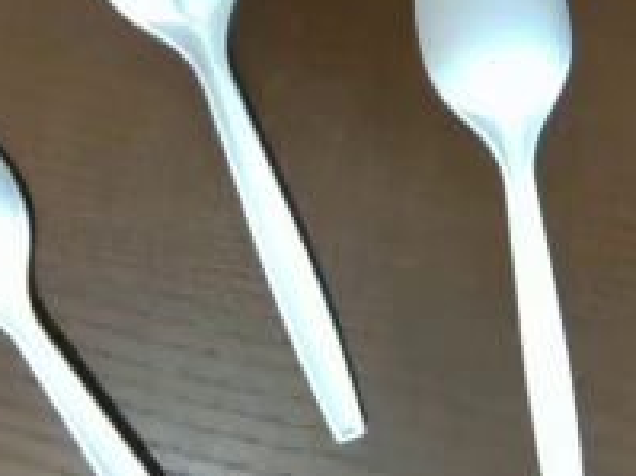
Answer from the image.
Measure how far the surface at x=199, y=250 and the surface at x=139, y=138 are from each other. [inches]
1.2 in.
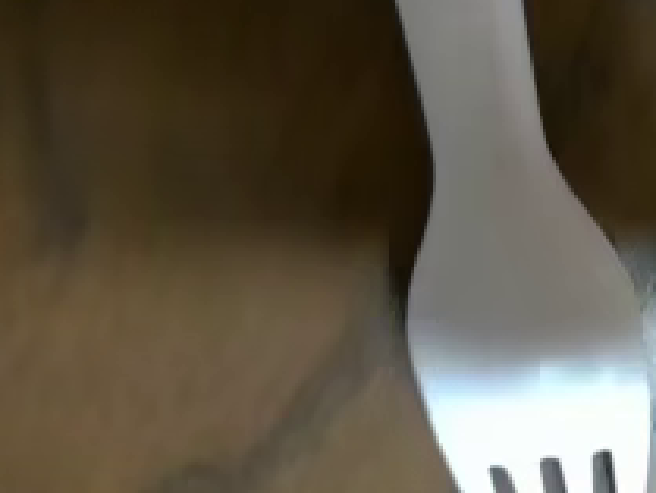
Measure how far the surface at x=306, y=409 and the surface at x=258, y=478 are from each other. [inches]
0.5 in.
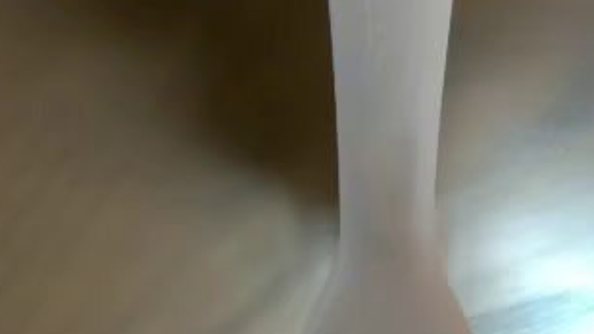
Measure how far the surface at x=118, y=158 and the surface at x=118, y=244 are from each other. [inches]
0.7 in.
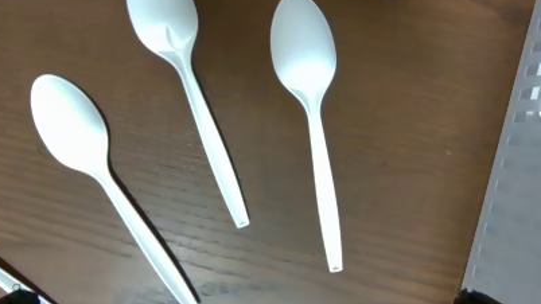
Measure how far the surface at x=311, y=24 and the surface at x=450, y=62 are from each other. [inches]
3.4 in.
